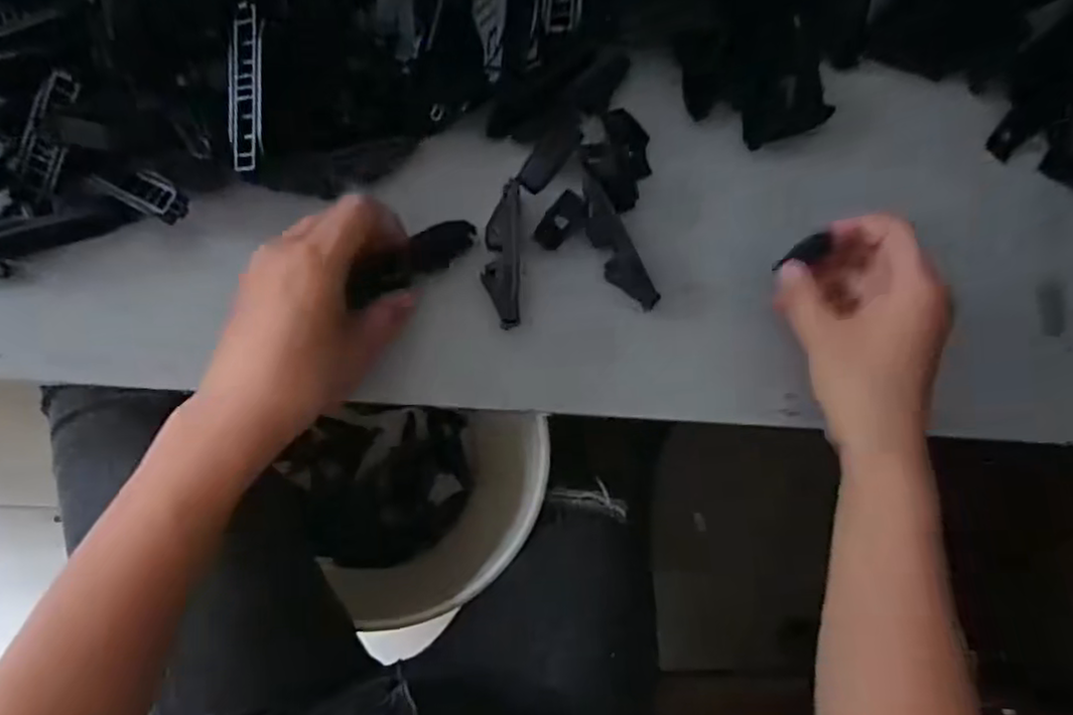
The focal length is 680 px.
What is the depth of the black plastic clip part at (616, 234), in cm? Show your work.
Edges: (583, 167), (653, 308)
Physical size ≈ 8.8 cm
Apparent size = √((653 - 583)² + (308 - 167)²) = 157 px
Depth = focal length × physical size / apparent size = 680 × 8.8 / 157 = 38.1 cm
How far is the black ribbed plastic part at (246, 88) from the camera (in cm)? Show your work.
Edges: (243, 0), (246, 174)
Physical size ≈ 8.2 cm
Apparent size = √((246 - 243)² + (174 - 0)²) = 174 px
Depth = focal length × physical size / apparent size = 680 × 8.2 / 174 = 32.0 cm
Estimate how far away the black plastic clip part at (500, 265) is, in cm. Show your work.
Edges: (508, 182), (505, 329)
Physical size ≈ 8.1 cm
Apparent size = √((508 - 505)² + (329 - 182)²) = 147 px
Depth = focal length × physical size / apparent size = 680 × 8.1 / 147 = 37.5 cm
